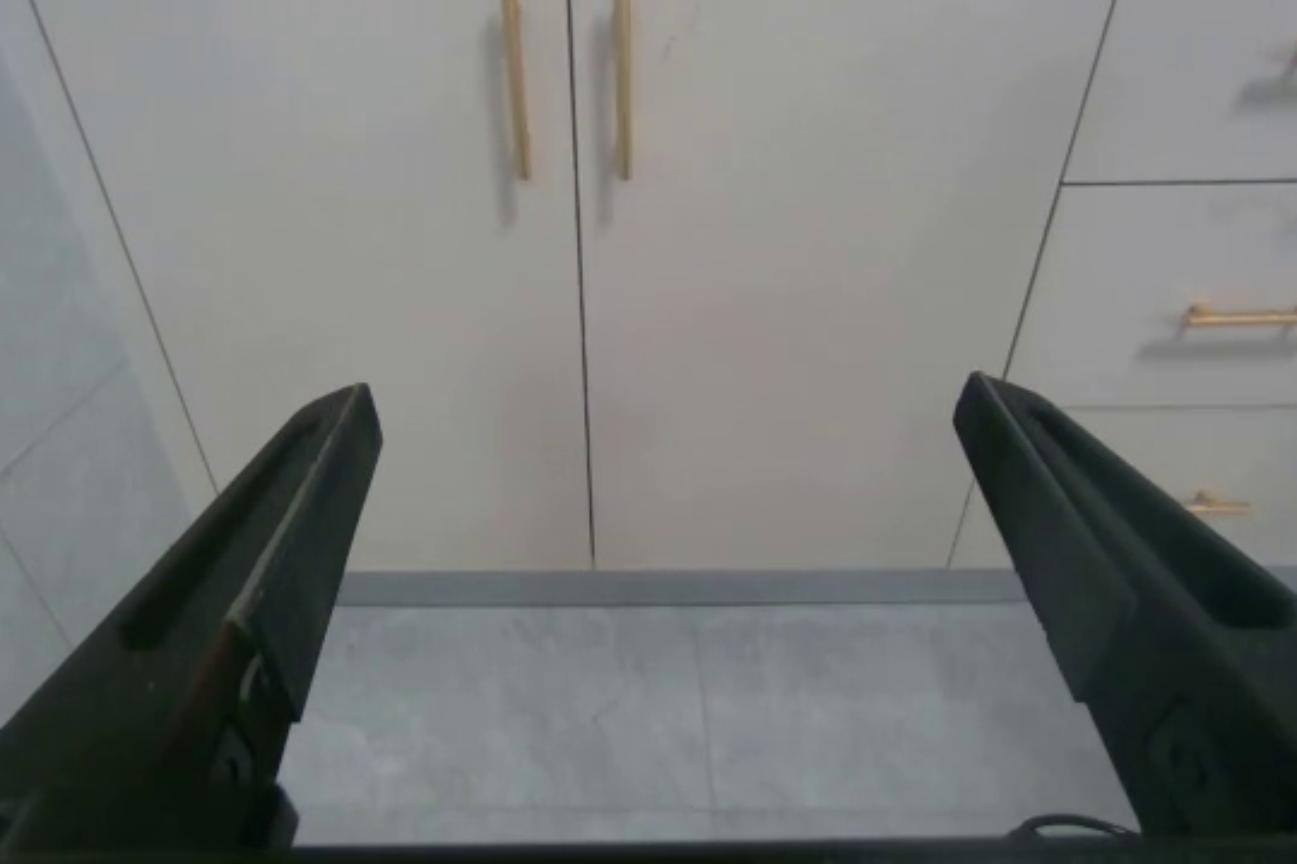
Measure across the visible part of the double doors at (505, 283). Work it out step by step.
True size ≈ 78.6 cm
Endpoints: (143, 283), (1026, 283)
Size in the image = 1026 - 143 = 883 px
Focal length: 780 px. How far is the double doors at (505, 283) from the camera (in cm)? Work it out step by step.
Distance = focal length × true size / size in the image = 780 × 78.6 / 883 = 69.4 cm
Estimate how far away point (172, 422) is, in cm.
76.3
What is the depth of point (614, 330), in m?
0.719
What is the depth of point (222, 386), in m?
0.743
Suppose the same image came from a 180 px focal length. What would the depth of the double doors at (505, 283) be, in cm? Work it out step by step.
Distance = focal length × true size / size in the image = 180 × 78.6 / 883 = 16.0 cm
